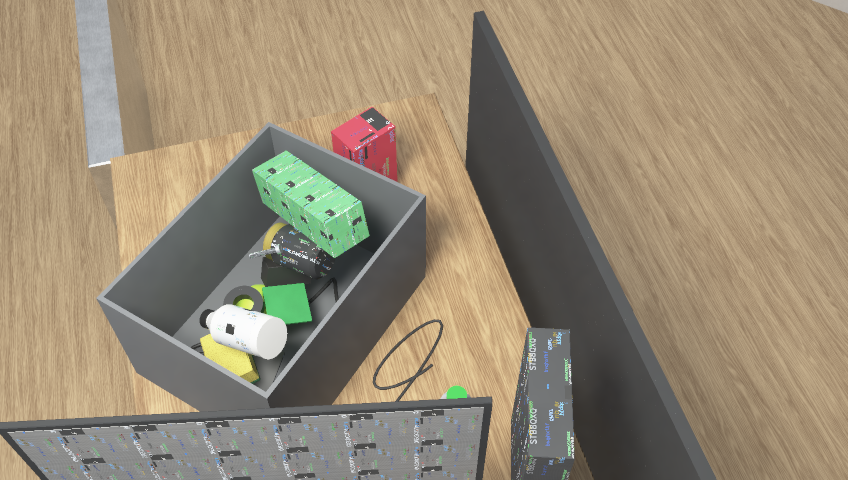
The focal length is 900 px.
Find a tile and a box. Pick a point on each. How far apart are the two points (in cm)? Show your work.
Tile: pixel (287, 303), depth ≈ 143.0 cm
Box: pixel (311, 203), depth ≈ 133.2 cm
Gap across the image ≈ 16.3 cm
Depth gap = 143.0 − 133.2 = 9.8 cm
Straight-line distance = √(gap across the image² + depth gap²) = √(16.3² + 9.8²) = 19.0 cm
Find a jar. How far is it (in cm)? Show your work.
Pixel: (297, 251)
Opposite edges: (267, 233), (327, 273)
Size in the image = √((327 − 267)² + (273 − 233)²) = 72 px
True size ≈ 11.3 cm
Depth = focal length × true size / size in the image = 900 × 11.3 / 72 = 141.2 cm
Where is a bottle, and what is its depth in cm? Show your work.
Pixel: (246, 330)
Opposite edges: (236, 349), (248, 310)
Size in the image = √((248 − 236)² + (349 − 310)²) = 41 px
True size ≈ 5.9 cm
Depth = focal length × true size / size in the image = 900 × 5.9 / 41 = 129.5 cm
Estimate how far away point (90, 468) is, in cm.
102.8
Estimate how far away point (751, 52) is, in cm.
323.0
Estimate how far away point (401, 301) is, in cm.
149.3
